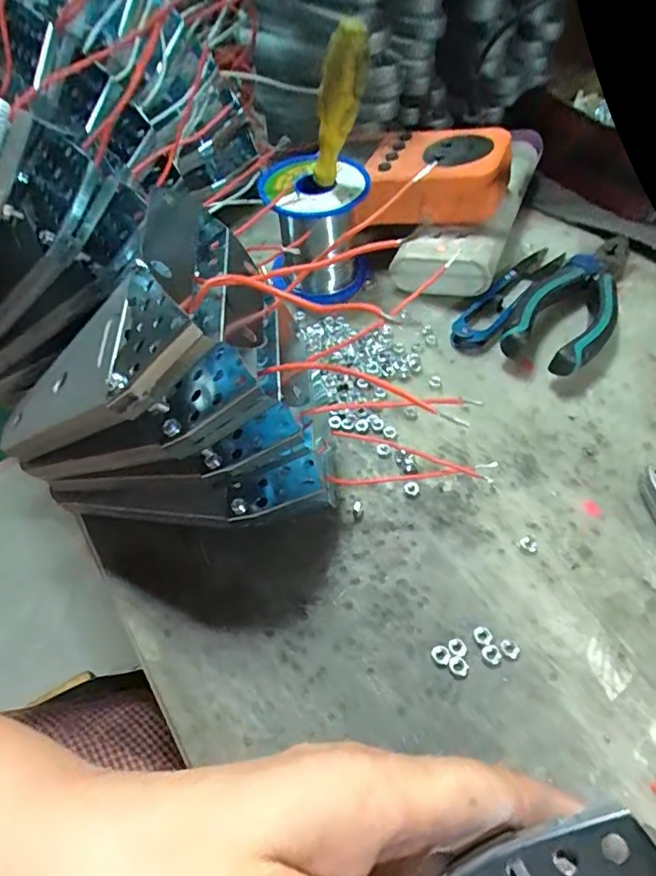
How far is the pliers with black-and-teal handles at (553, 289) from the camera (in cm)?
33.1
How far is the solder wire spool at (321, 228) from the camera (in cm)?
34.7
